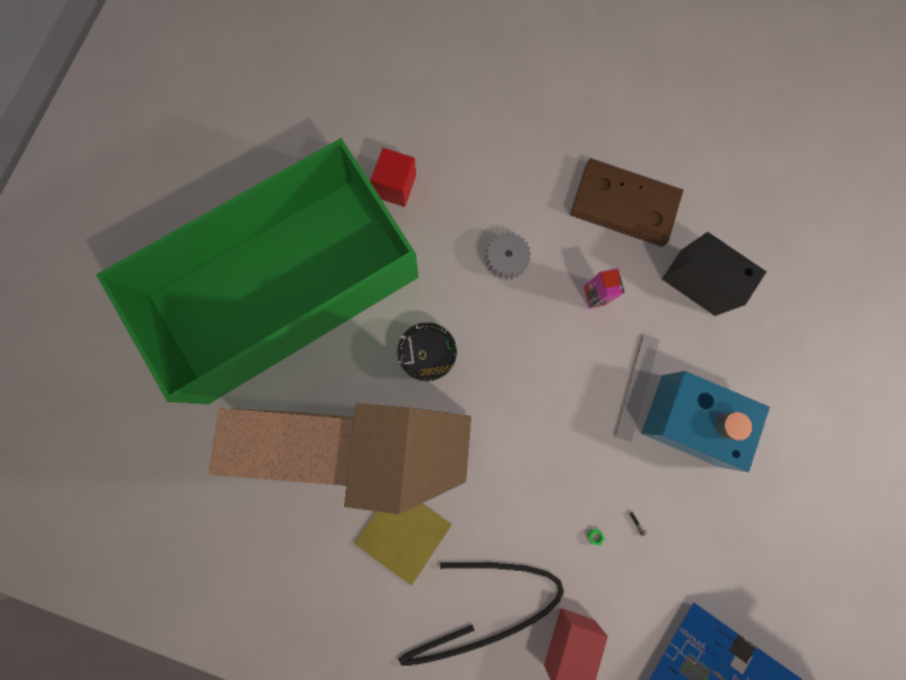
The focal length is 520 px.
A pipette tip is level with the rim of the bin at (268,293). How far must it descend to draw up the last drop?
approx. 7.3 centimetres
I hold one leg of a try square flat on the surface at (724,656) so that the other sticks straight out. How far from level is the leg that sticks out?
approx. 34°
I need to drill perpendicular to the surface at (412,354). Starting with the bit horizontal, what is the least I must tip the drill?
approx. 90°
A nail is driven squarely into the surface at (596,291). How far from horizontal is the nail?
approx. 0°
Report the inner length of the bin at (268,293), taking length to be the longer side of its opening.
approx. 22.5 centimetres
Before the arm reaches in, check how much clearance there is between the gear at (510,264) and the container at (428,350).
approx. 7.5 centimetres
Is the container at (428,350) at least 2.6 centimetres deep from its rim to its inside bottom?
no
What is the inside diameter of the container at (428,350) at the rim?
approx. 5.3 centimetres
